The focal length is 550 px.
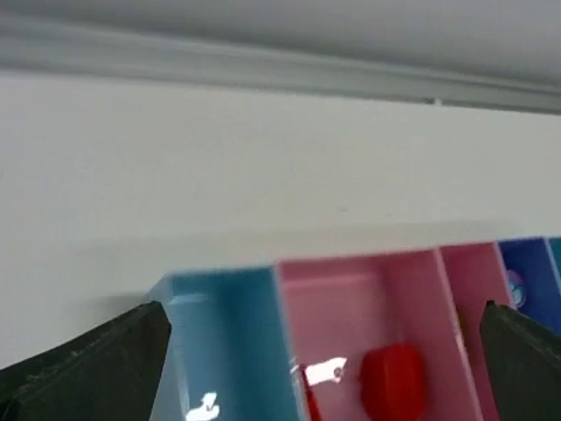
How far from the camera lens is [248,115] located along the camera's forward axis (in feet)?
1.623

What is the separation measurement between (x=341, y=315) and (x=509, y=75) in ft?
1.593

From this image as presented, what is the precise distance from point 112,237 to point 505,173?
0.455 meters

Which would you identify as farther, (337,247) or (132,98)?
(337,247)

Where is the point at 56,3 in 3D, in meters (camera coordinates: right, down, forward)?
(-0.168, -0.156, 0.449)

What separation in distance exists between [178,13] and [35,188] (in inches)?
7.78

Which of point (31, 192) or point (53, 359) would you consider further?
point (31, 192)

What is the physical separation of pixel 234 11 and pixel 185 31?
47mm

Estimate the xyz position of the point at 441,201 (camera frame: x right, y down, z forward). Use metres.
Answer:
(0.169, -0.010, 0.566)

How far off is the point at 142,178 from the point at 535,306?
0.384 metres

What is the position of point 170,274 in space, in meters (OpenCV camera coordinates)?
(-0.065, 0.038, 0.335)

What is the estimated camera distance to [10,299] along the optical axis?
359 millimetres

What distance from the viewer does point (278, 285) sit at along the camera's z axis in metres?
0.363

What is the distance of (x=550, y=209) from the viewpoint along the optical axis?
2.137 ft

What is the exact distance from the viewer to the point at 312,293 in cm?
45.3

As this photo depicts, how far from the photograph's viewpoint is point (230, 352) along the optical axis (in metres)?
0.402

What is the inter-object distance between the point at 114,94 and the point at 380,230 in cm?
25.6

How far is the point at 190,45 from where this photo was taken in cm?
49.8

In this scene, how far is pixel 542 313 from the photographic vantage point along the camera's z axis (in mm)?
509

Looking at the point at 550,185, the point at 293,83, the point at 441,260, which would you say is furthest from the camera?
the point at 550,185

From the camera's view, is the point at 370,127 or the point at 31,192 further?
the point at 370,127

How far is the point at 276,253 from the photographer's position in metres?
0.455

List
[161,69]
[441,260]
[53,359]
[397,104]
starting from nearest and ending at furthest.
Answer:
[53,359] → [441,260] → [161,69] → [397,104]
